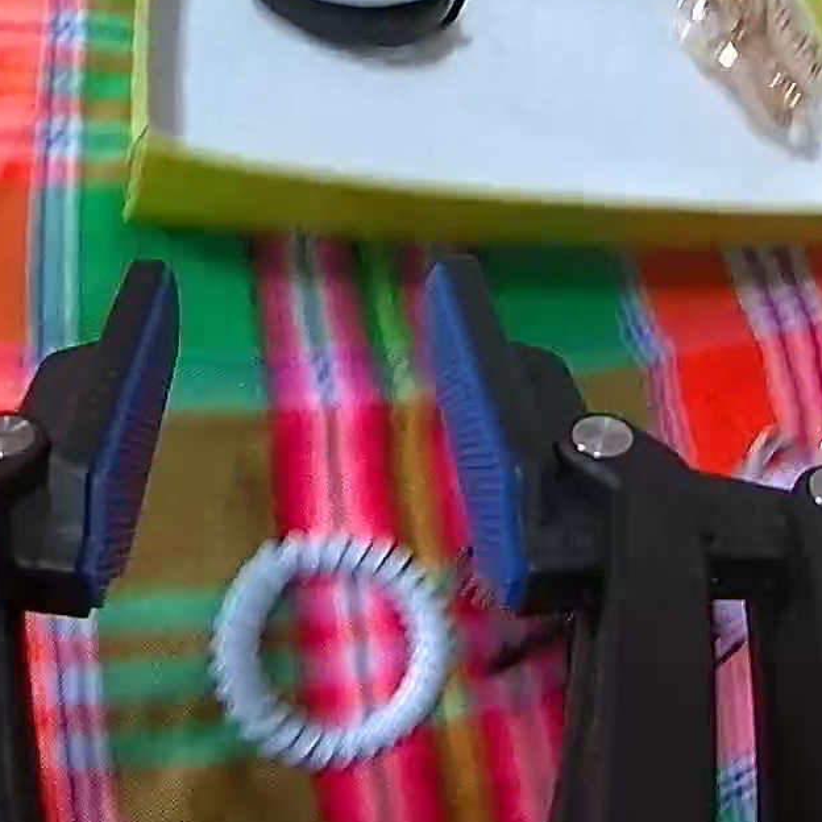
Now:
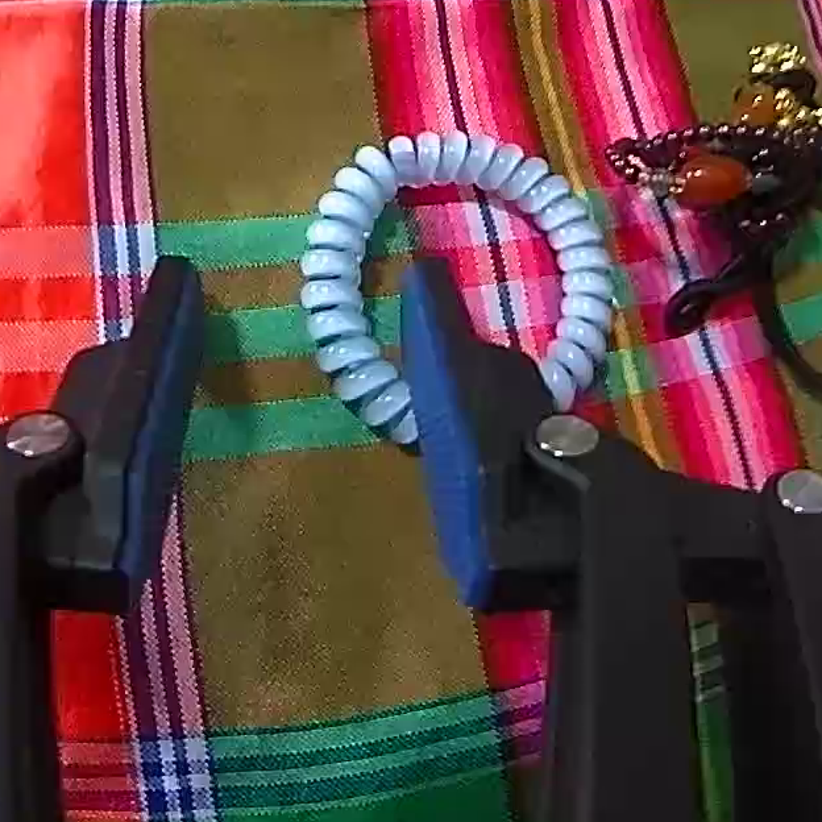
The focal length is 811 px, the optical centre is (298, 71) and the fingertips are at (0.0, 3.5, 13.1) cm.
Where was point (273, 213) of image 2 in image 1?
[181, 587]
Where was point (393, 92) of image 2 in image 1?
[286, 493]
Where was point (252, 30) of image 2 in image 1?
[172, 431]
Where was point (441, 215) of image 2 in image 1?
[320, 597]
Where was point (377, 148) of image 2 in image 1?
[270, 541]
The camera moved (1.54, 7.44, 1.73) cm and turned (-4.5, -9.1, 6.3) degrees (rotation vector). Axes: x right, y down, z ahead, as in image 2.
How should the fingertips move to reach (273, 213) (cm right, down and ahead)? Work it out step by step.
Same point in image 1: (181, 587)
Lens distortion: too large to triangulate
Depth by eye ≈ 13.4 cm
Right of the camera = (x − centre x) × depth ÷ focal length = (273 − 298) × 13.4 ÷ 811 = -0.4 cm
Down from the camera = (y − centre y) × depth ÷ focal length = (213 − 71) × 13.4 ÷ 811 = 2.3 cm
Offset = (right, down, depth) − fingertips = (-0.4, 2.3, 13.4) − (0.0, 3.5, 13.1) = (-0.4, -1.2, 0.3) cm
Would closing now pinch that exact spot? maybe
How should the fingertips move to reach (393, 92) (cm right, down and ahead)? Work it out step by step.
Same point in image 1: (286, 493)
Lens distortion: too large to triangulate
Depth by eye ≈ 14.8 cm
Right of the camera = (x − centre x) × depth ÷ focal length = (393 − 298) × 14.8 ÷ 811 = 1.7 cm
Down from the camera = (y − centre y) × depth ÷ focal length = (92 − 71) × 14.8 ÷ 811 = 0.4 cm
Offset = (right, down, depth) − fingertips = (1.7, 0.4, 14.8) − (0.0, 3.5, 13.1) = (1.7, -3.1, 1.7) cm
Would closing now pinch that exact spot? no
